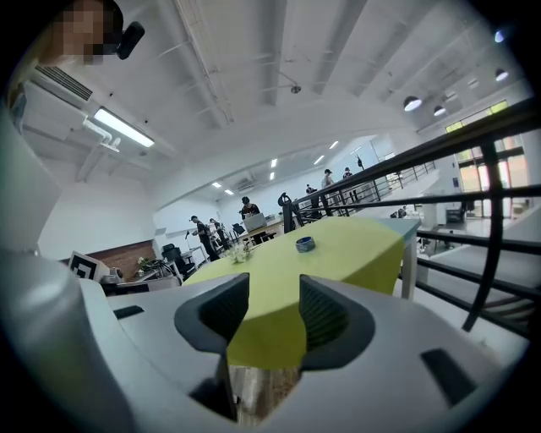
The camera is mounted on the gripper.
[request] I'm trying to tell which is farther from the camera, the surface at (x=271, y=174) or the surface at (x=238, y=106).
Options: the surface at (x=271, y=174) | the surface at (x=238, y=106)
[reply] the surface at (x=271, y=174)
[request] Looking at this photo, is the surface at (x=182, y=221) farther from the camera than the surface at (x=295, y=161)?
Options: Yes | No
[reply] No
[request] In terms of distance from the camera, does the surface at (x=177, y=161) exceed the surface at (x=279, y=222)?
Options: Yes | No
[reply] Yes
[request] what depth is the surface at (x=323, y=121) at
Options: 9.4 feet | 3.0 feet | 5.3 feet
[reply] 9.4 feet
